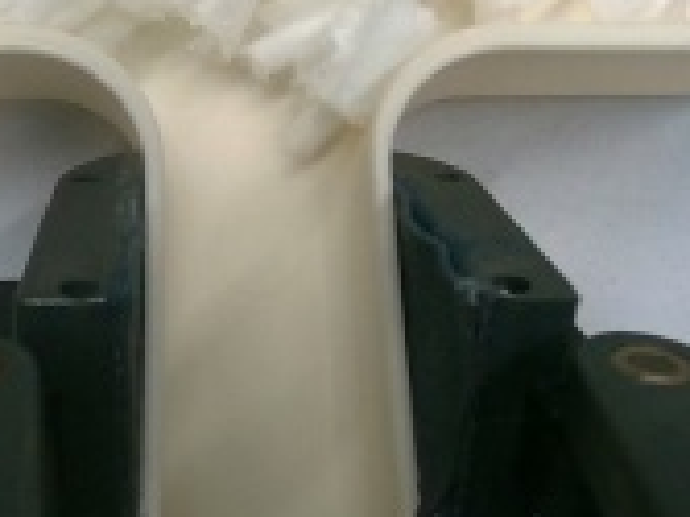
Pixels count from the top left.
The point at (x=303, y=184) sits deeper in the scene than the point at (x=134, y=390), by 29 mm.
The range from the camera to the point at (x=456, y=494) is 77 mm.
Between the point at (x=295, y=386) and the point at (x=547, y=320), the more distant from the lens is the point at (x=295, y=386).
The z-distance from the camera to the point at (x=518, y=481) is 76 mm.
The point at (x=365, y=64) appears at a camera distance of 100 mm.
